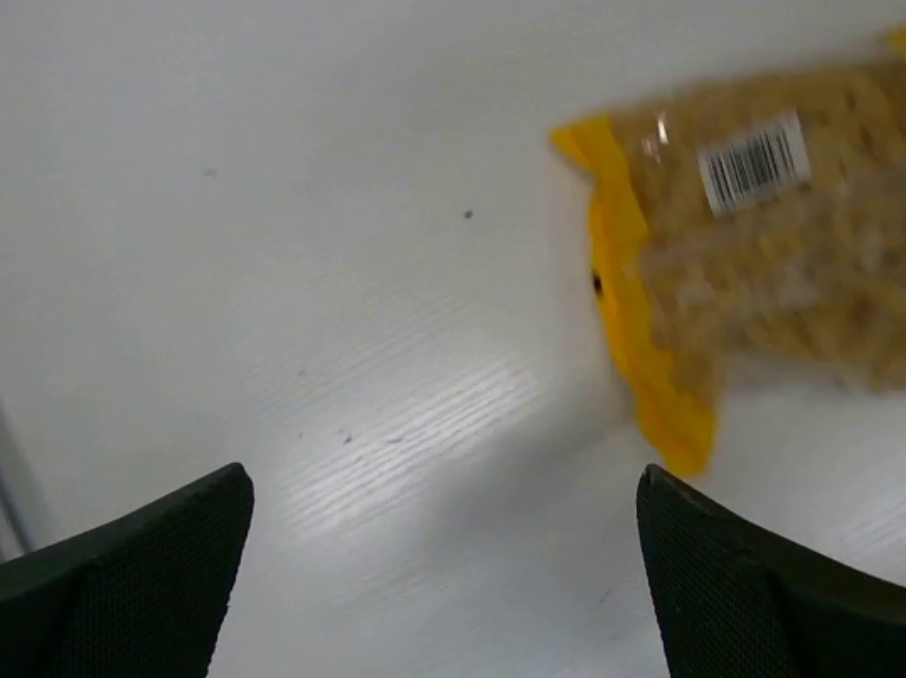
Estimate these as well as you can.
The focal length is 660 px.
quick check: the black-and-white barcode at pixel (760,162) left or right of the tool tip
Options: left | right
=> right
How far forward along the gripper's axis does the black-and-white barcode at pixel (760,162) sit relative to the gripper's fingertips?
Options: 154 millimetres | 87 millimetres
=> 154 millimetres
